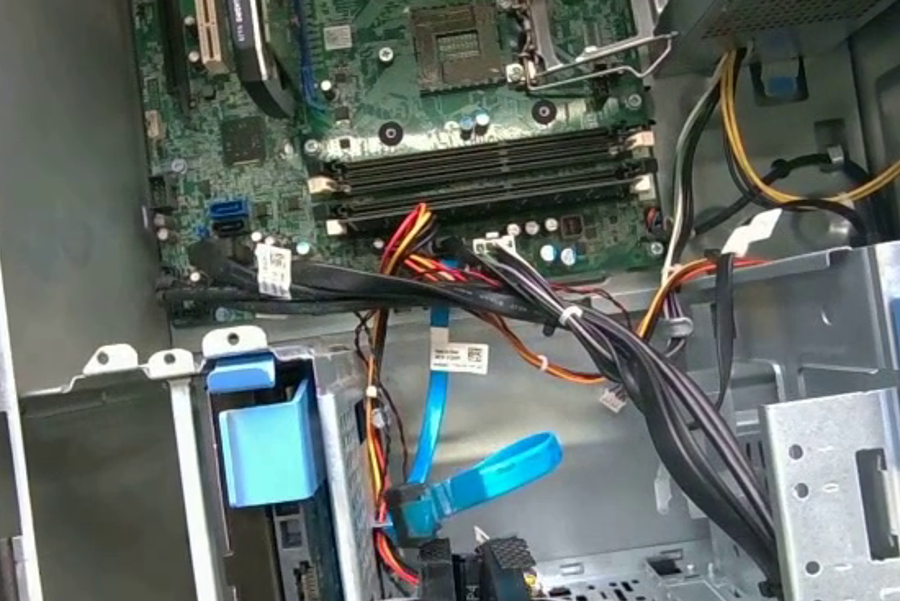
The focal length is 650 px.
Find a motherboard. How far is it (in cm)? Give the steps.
Position in the image: (346, 74)
Endpoints: (143, 99), (648, 99)
Apparent span = 648 − 143 = 505 px
Real span ≈ 24.6 cm
Depth = focal length × real span ÷ apparent span = 650 × 24.6 ÷ 505 = 31.7 cm
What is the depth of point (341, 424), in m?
0.19
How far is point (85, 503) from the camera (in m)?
0.23
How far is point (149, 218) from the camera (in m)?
0.31
